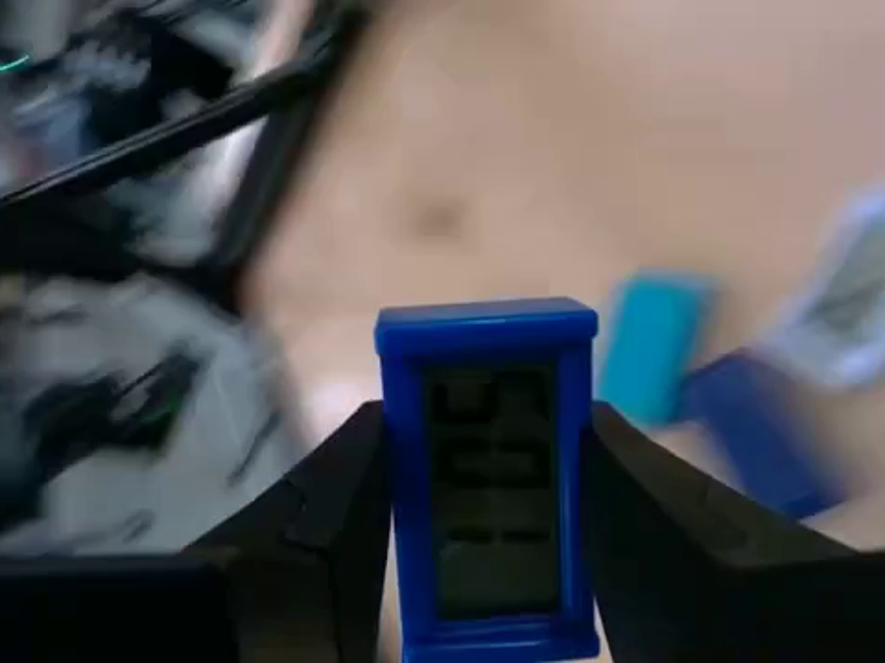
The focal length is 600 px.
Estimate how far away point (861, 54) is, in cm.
20.7
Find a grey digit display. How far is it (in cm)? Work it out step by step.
Position in the image: (491, 402)
Endpoints: (489, 367), (498, 614)
Apparent span = sqrt((498 - 489)^2 + (614 - 367)^2) = 247 px
Real span ≈ 4.2 cm
Distance = focal length * real span / apparent span = 600 * 4.2 / 247 = 10.2 cm
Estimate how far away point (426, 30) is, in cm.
39.5
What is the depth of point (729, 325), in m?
0.23
